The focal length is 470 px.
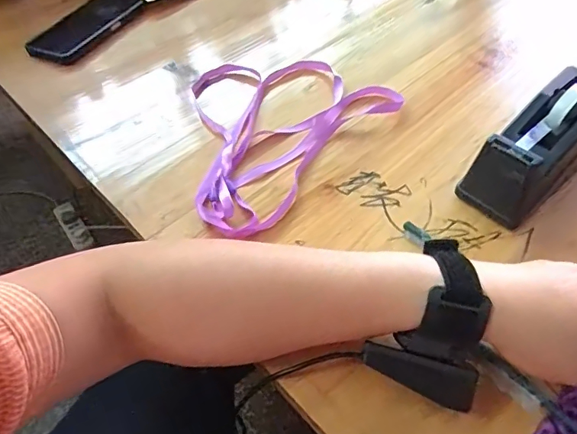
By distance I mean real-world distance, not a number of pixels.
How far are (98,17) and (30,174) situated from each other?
1275 mm

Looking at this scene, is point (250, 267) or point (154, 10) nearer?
point (250, 267)

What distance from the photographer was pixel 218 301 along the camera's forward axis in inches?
11.21

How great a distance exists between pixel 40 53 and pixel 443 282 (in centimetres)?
59.1

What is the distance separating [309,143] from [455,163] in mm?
139

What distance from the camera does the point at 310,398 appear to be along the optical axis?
308 millimetres

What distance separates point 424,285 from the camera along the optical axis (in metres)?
0.265

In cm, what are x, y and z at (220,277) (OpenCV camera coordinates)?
(-4.2, 3.7, 28.4)

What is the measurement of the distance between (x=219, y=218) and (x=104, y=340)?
0.144m

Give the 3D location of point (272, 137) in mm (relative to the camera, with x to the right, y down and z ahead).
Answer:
(-17, -79, 470)

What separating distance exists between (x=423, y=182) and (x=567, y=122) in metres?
0.123

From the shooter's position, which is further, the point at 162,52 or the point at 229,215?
the point at 162,52

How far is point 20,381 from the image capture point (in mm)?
231

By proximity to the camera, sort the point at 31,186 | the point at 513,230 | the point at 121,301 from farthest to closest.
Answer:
the point at 31,186, the point at 513,230, the point at 121,301

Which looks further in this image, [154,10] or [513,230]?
[154,10]

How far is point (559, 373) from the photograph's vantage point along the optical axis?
0.886ft

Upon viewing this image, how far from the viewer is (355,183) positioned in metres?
0.427

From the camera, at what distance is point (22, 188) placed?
1.670 m

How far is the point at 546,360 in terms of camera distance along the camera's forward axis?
0.268 m

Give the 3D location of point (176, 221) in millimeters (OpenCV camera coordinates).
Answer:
(-98, 4, 410)

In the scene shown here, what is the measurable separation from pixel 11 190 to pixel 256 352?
1708 millimetres

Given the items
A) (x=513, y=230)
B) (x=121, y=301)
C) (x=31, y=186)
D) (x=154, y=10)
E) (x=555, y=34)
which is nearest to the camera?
(x=121, y=301)

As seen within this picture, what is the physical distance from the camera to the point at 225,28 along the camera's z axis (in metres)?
0.630
